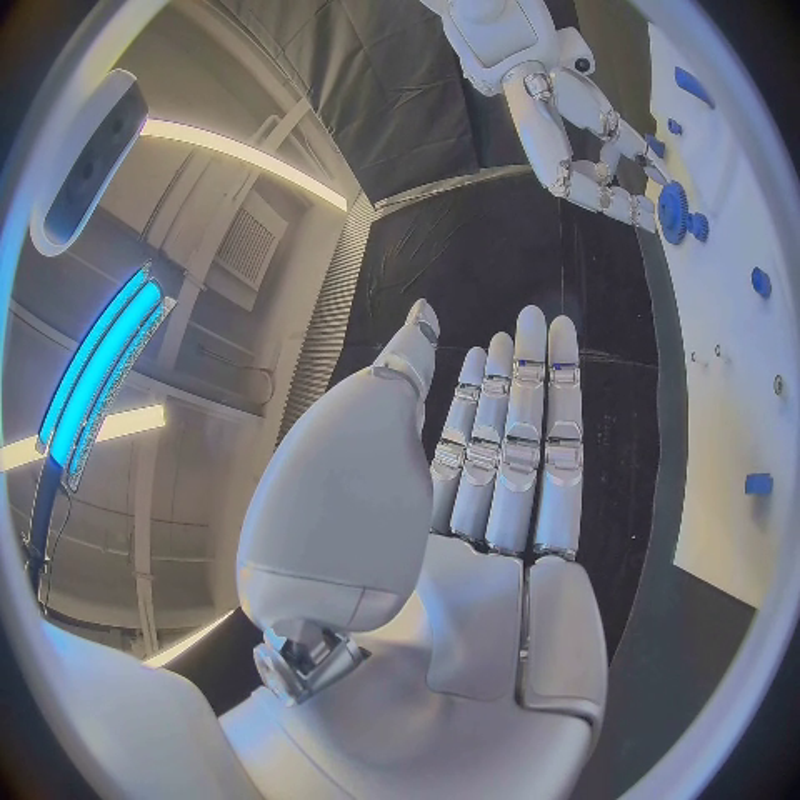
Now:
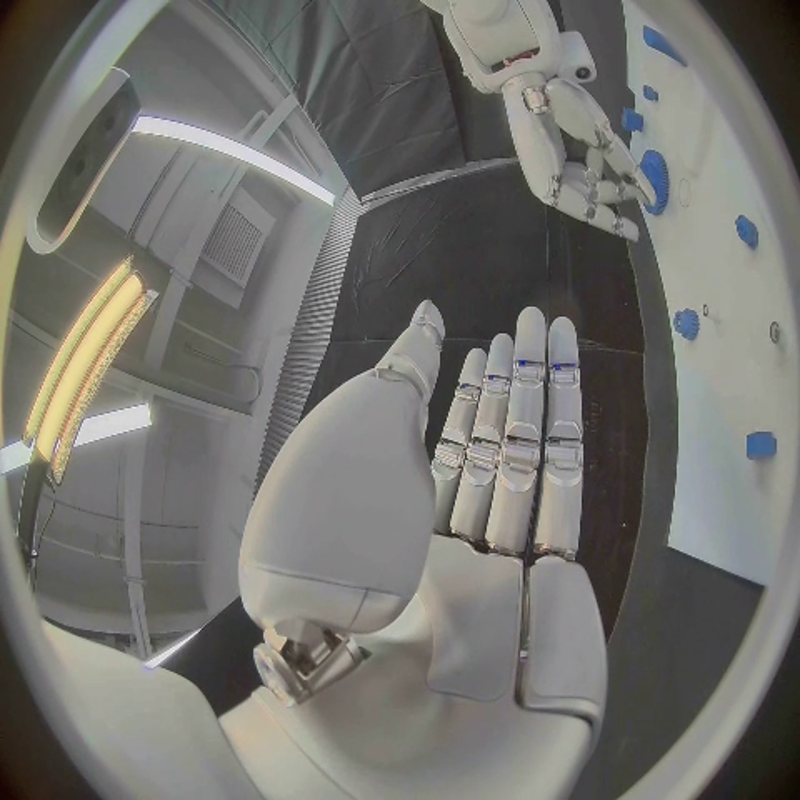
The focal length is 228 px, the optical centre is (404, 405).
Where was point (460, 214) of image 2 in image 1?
[474, 222]
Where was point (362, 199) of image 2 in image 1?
[375, 204]
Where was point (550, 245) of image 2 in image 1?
[564, 255]
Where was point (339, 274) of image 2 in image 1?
[352, 279]
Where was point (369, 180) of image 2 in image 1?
[382, 186]
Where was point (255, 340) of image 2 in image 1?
[268, 343]
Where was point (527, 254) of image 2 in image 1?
[541, 264]
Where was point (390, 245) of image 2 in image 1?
[404, 252]
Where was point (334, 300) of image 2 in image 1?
[347, 305]
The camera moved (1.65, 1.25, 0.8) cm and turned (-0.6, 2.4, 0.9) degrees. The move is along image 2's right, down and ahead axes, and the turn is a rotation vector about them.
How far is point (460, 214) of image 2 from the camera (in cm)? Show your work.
In image 1: (474, 222)
Lens distortion: too large to triangulate
Depth ≈ 85.3 cm
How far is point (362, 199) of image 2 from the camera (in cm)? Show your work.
In image 1: (375, 204)
Lens distortion: too large to triangulate
Depth ≈ 126.9 cm
